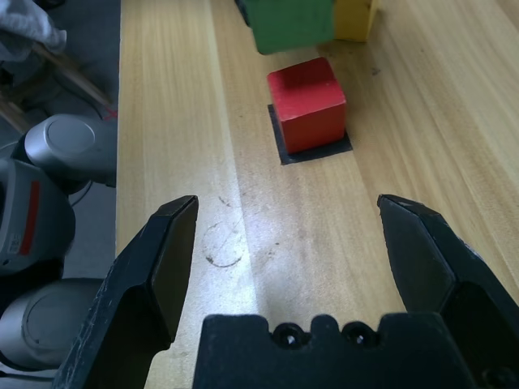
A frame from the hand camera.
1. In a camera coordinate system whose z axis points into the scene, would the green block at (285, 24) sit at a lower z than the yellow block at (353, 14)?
Yes.
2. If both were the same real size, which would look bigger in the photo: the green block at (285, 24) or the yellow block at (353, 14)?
The green block.
